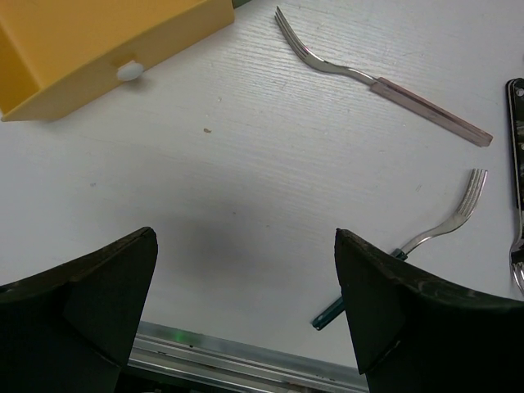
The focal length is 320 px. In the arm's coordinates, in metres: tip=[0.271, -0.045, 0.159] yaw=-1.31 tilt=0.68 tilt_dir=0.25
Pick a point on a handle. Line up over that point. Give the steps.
Handle: at (385, 88)
Going straight down, the gripper lands at: (249, 184)
Offset right in the image ~ 0.115 m
Offset up in the image ~ 0.085 m
Image right, in the arm's axes = (cos(yaw), sin(yaw)) = (cos(-1.31), sin(-1.31)) = (0.258, -0.966)
Image up, in the arm's axes = (-sin(yaw), cos(yaw)) = (0.966, 0.258)
Move = offset right * image right + offset up * image up = 0.115 * (0.258, -0.966) + 0.085 * (0.966, 0.258) = (0.112, -0.089) m
Target = tip + move = (0.271, -0.045) + (0.112, -0.089) = (0.383, -0.134) m
Length of the move = sqrt(0.112**2 + (-0.089)**2) = 0.143 m
Lined up already (within 0.02 m)? 0.143 >= 0.02, so no
